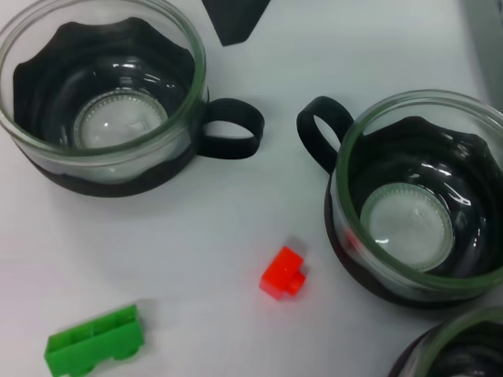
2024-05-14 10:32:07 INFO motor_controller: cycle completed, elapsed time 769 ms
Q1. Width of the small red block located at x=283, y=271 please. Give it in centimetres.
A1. 1.5 centimeters.

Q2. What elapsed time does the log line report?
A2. 769 ms

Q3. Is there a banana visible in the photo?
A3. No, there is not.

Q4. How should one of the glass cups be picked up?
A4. Grasp it gently by its black handle and keep it upright, as the glass may break.

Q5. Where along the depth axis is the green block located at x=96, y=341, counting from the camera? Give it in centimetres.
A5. 19.1 centimeters.

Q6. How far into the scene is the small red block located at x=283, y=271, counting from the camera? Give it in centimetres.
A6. 20.7 centimeters.

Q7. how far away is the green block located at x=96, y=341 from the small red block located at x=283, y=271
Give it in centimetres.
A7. 6.9 centimeters.

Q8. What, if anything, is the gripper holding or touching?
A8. Nothing visible.

